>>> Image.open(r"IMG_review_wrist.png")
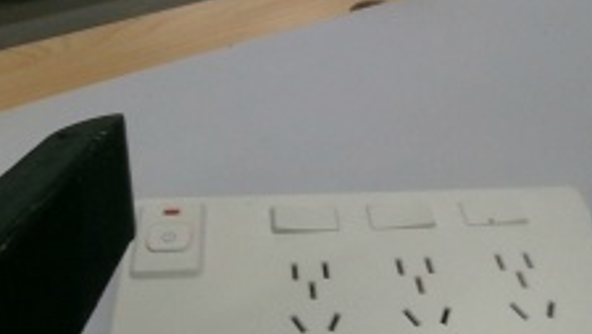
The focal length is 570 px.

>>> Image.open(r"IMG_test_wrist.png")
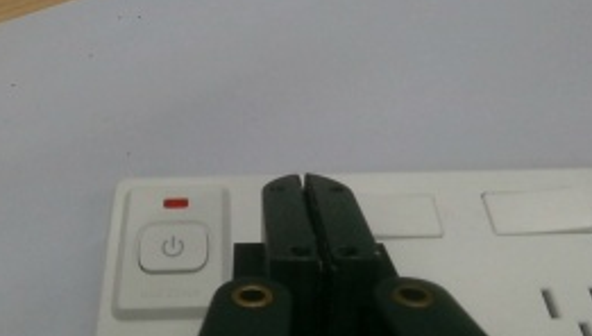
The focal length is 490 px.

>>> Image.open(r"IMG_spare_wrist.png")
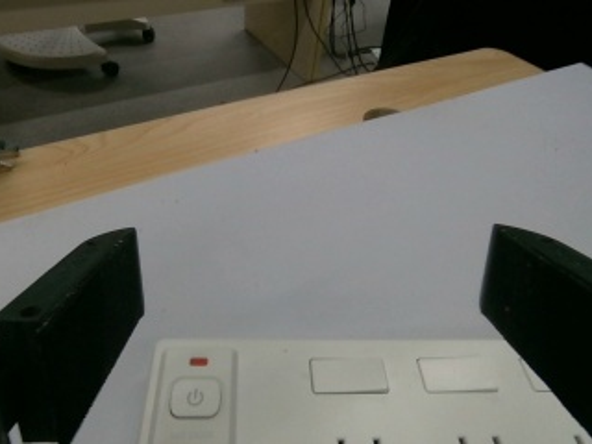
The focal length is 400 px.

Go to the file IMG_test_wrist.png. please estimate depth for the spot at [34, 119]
18.0 centimetres.
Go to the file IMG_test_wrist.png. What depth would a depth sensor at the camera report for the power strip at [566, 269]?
13.5 centimetres.
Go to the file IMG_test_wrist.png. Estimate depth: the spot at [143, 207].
13.2 centimetres.
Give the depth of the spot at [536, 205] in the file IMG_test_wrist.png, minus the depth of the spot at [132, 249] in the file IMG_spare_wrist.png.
5.6 centimetres.
